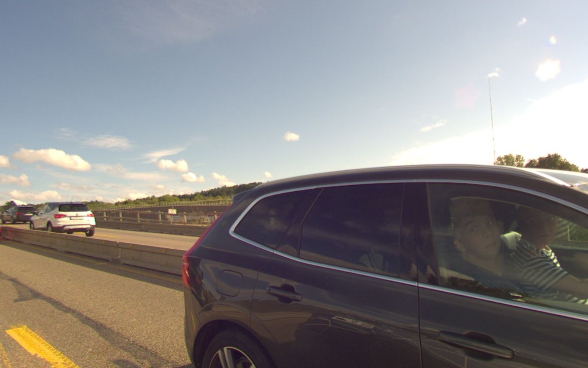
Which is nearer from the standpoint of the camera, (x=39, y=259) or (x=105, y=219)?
(x=39, y=259)

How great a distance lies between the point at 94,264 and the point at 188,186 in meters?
7.95

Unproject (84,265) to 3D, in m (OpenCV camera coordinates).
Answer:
(-4.90, 1.87, 9.49)

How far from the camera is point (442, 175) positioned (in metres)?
2.93

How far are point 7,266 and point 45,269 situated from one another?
61.4 inches

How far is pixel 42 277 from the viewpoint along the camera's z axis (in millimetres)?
8112

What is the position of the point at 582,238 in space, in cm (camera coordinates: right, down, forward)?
(174, 32, 237)

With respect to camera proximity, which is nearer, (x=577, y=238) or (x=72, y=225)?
(x=577, y=238)

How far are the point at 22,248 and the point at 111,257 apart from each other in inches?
245

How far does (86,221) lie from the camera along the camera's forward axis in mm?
15891

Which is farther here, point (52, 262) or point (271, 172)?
point (52, 262)

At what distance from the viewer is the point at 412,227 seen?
2590 millimetres

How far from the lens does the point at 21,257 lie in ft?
37.3

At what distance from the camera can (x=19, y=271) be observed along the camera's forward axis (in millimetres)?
8921

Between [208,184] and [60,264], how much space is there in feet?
28.4

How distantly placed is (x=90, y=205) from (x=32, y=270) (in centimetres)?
789

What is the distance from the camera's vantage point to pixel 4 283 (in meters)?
7.61

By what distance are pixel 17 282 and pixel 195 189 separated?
6.75 meters

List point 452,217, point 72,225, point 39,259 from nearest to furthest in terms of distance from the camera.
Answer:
point 452,217, point 39,259, point 72,225

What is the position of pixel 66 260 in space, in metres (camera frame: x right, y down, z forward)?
(-5.87, 1.94, 10.45)

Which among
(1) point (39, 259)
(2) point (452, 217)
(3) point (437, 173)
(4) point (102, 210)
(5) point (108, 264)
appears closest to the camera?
(2) point (452, 217)

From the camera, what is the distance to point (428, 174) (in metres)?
2.99

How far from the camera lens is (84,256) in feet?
36.5
